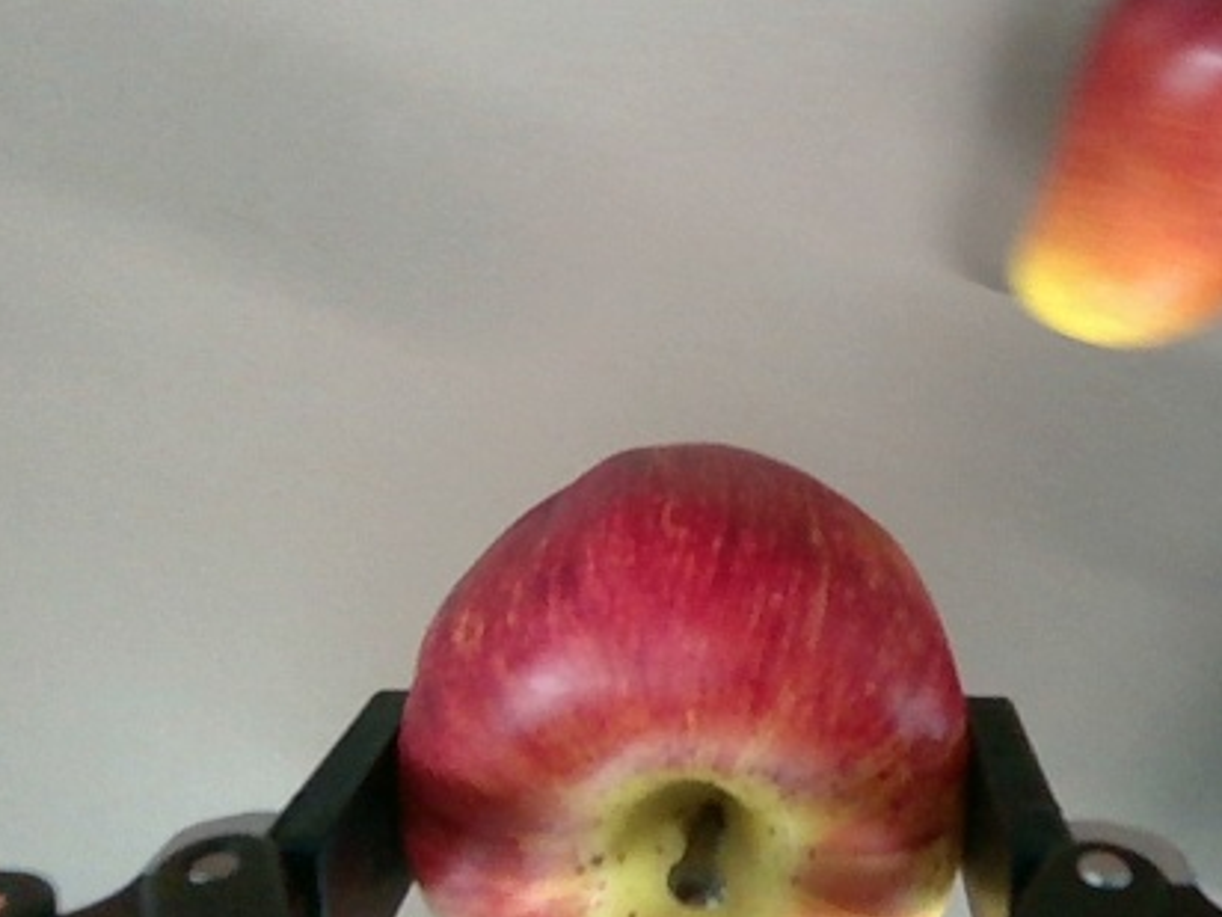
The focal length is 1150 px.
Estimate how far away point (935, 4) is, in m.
0.311
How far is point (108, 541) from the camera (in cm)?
40.9
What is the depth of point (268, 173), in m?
0.351
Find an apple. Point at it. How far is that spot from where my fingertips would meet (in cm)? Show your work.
Where the fingertips would meet: at (690, 777), depth ≈ 16.4 cm
Apple: at (683, 731), depth ≈ 12.5 cm
Ahead = object depth - fingertip depth = 12.5 - 16.4 = -3.9 cm
Right of the fingertips ≈ 0.2 cm
Down from the fingertips ≈ -2.0 cm
Straight-line distance = √(ahead² + right² + down²) = √((-3.9)² + 0.2² + (-2.0)²) = 4.4 cm
